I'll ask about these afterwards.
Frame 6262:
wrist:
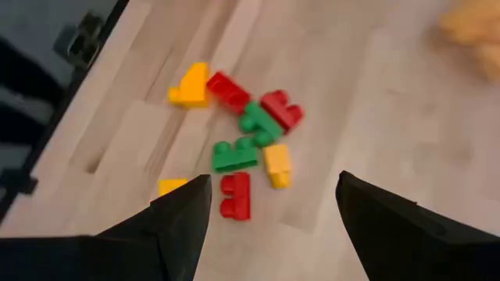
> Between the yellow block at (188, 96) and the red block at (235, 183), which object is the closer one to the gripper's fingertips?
The red block
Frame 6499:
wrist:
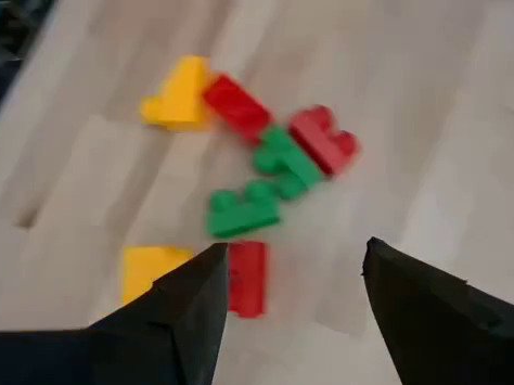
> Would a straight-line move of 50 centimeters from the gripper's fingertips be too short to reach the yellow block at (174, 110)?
No
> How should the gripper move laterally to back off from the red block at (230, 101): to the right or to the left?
Right
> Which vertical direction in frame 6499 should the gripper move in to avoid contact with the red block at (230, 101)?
Down
